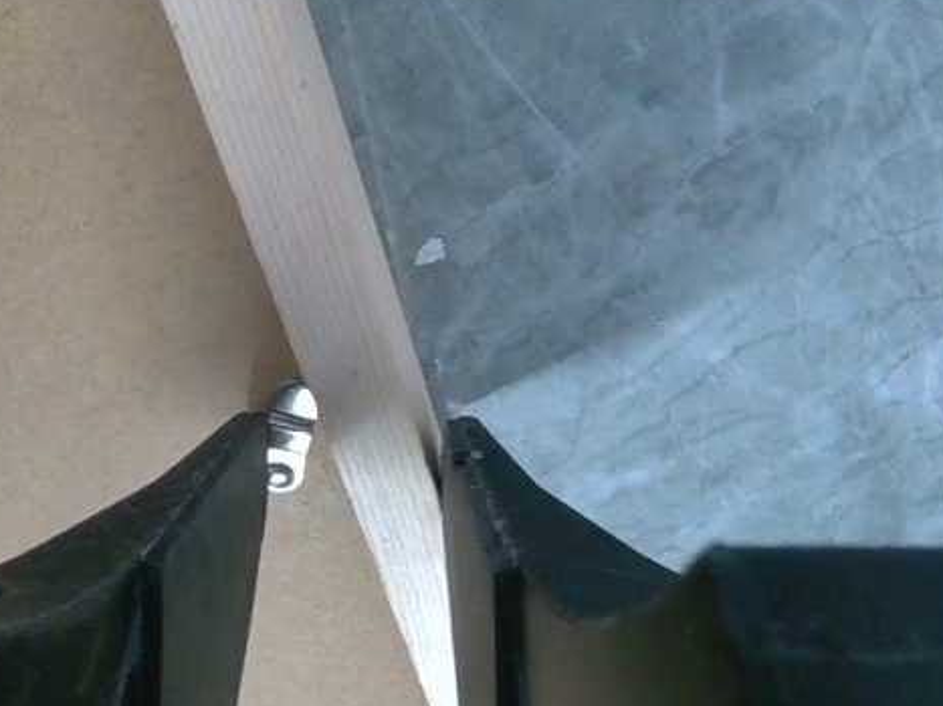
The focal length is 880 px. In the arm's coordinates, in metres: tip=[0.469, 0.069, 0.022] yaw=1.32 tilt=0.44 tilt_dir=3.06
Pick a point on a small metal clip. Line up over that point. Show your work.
Small metal clip: pixel (293, 416)
Going straight down, the gripper lands at: (355, 432)
Error right in the image ≈ -0.011 m
Error up in the image ≈ 0.000 m
Image right, in the arm's axes = (cos(yaw), sin(yaw)) = (cos(1.32), sin(1.32)) = (0.248, 0.969)
Image up, in the arm's axes = (-sin(yaw), cos(yaw)) = (-0.969, 0.248)
Move = error right × image right + error up × image up = -0.011 × (0.248, 0.969) + 0.000 × (-0.969, 0.248) = (-0.003, -0.011) m
Goal = tip + move = (0.469, 0.069) + (-0.003, -0.011) = (0.466, 0.058) m
Distance to move = √((-0.003)² + (-0.011)²) = 0.011 m
Lined up already (within 0.02 m)? 0.011 < 0.02, so yes
